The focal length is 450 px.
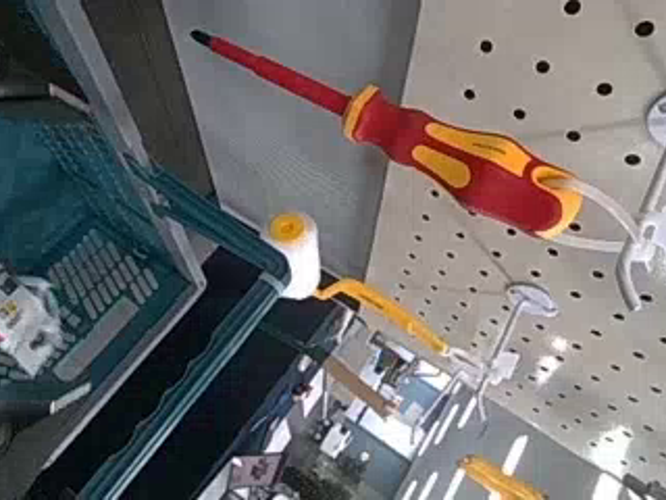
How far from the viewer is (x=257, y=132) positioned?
461mm

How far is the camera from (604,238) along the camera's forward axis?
280 millimetres

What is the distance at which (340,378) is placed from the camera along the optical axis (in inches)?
19.69

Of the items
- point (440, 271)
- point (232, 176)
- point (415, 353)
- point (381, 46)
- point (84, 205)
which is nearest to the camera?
point (381, 46)

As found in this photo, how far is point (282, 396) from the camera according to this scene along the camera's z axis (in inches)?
67.87

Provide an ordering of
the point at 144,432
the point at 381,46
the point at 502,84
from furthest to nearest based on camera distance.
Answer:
the point at 381,46 > the point at 502,84 > the point at 144,432

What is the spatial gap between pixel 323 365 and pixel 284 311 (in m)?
1.31

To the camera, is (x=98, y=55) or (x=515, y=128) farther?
(x=515, y=128)

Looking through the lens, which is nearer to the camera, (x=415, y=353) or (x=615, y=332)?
(x=615, y=332)

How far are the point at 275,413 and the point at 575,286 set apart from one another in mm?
1588

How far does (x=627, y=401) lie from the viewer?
38.3 centimetres

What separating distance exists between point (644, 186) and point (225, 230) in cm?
22.4

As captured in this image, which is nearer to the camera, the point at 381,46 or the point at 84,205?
the point at 381,46

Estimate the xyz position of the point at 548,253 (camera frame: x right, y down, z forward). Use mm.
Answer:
(142, 2, 313)

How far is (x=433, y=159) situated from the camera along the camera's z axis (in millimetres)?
187

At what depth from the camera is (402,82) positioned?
31.1 cm

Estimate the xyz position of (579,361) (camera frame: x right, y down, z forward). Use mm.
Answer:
(198, 91, 381)

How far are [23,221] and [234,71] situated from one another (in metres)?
0.24

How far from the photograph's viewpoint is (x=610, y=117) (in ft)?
0.74

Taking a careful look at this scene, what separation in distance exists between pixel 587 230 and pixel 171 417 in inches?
10.16

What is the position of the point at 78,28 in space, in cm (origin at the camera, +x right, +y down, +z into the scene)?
(-11.5, -10.0, 19.4)

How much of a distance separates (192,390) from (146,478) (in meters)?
1.44

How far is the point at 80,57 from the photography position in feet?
0.67
